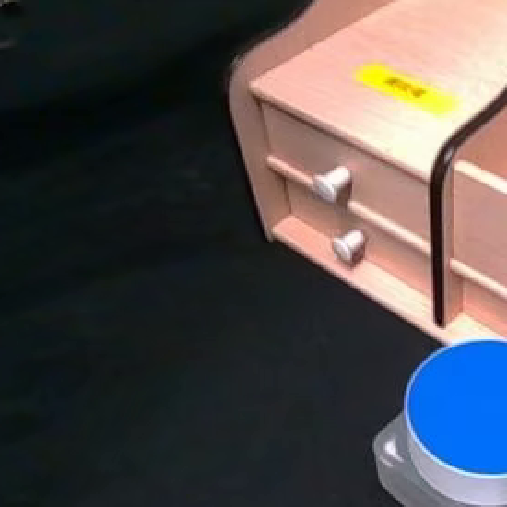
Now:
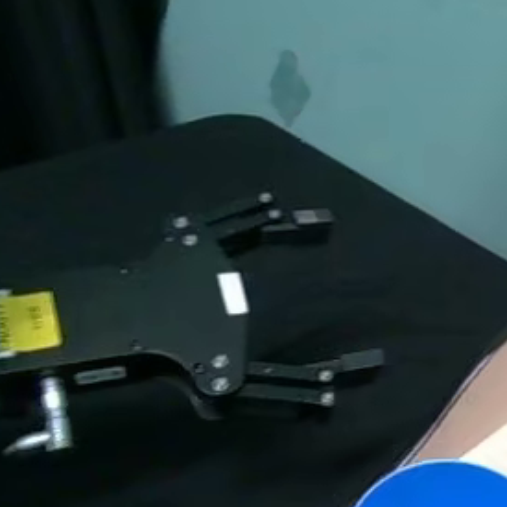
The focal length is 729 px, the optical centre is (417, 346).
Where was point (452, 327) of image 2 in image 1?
hidden
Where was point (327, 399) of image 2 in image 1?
out of view
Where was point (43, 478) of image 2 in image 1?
[20, 145]
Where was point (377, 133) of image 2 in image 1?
out of view
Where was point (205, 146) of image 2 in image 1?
out of view
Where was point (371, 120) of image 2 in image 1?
out of view
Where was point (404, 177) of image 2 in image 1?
out of view
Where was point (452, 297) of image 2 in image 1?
out of view
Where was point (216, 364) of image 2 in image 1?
out of view
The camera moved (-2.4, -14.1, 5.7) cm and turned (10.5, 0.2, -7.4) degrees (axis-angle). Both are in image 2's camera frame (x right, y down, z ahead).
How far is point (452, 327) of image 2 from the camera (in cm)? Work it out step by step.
Match in image 1: hidden, so can't triangulate
Depth ≈ 51.6 cm
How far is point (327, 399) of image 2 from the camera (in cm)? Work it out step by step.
Match in image 1: out of view, so can't triangulate
Depth ≈ 29.1 cm
